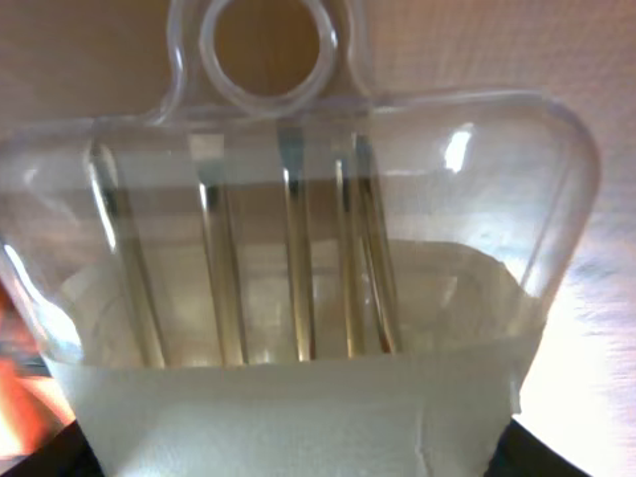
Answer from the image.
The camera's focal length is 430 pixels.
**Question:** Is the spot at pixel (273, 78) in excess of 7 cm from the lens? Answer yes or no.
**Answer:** yes

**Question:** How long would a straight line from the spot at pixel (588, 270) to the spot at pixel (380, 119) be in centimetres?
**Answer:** 7.3 cm

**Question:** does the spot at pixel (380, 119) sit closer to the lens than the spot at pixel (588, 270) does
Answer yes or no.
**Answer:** yes

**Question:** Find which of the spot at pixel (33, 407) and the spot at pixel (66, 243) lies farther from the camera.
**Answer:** the spot at pixel (33, 407)

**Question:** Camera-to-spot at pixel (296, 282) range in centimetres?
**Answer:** 11.5 cm

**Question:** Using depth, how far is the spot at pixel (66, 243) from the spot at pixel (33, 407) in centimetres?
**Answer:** 8.3 cm

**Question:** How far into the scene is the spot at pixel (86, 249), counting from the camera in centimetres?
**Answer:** 11.6 cm

